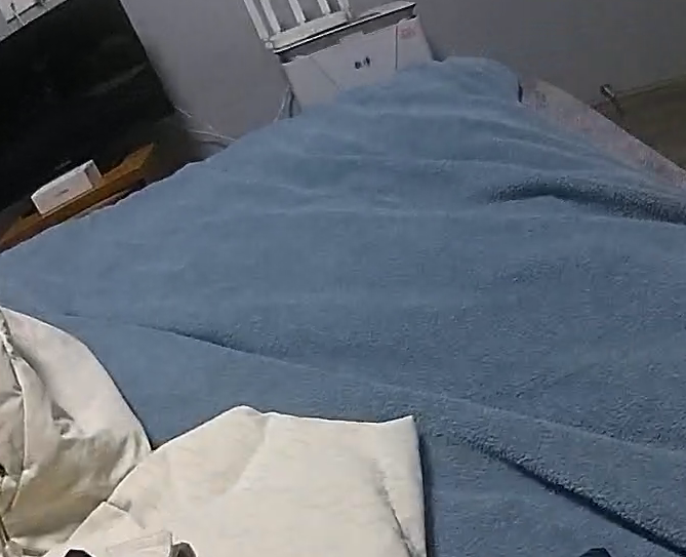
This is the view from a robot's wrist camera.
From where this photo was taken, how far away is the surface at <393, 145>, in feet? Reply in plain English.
Along the camera's viewing axis, the surface at <393, 145> is 2.2 ft out.
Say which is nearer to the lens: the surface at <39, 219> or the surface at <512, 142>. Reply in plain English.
Looking at the surface at <39, 219> and the surface at <512, 142>, what sits nearer the lens is the surface at <512, 142>.
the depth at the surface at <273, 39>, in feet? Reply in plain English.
The camera is separated from the surface at <273, 39> by 5.3 ft.
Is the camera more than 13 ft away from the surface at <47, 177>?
No
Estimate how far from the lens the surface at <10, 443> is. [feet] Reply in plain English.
The estimated depth of the surface at <10, 443> from the camera is 1.2 ft.
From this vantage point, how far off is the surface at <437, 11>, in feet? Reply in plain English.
The camera sees the surface at <437, 11> at a depth of 5.6 ft.
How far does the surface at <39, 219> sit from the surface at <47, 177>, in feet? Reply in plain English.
Measured point to point, the surface at <47, 177> and the surface at <39, 219> are 0.6 ft apart.
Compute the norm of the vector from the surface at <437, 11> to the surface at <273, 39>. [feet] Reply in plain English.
The distance from the surface at <437, 11> to the surface at <273, 39> is 1.5 ft.
